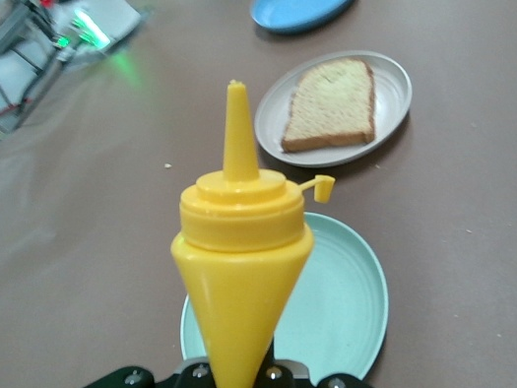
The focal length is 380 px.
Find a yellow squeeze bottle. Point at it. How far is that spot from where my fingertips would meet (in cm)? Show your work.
Where the fingertips would meet: at (253, 345), depth ~ 16.4 cm
Yellow squeeze bottle: at (241, 248), depth ~ 9.7 cm
Ahead = object depth - fingertip depth = 9.7 - 16.4 = -6.7 cm
Right of the fingertips ~ 0.2 cm
Down from the fingertips ~ -4.9 cm
Total distance = sqrt(ahead**2 + right**2 + down**2) = sqrt((-6.7)**2 + 0.2**2 + (-4.9)**2) = 8.3 cm
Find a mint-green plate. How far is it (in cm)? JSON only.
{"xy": [333, 320], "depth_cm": 33.9}
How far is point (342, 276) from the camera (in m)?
0.360
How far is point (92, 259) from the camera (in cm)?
50.8
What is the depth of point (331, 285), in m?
0.359
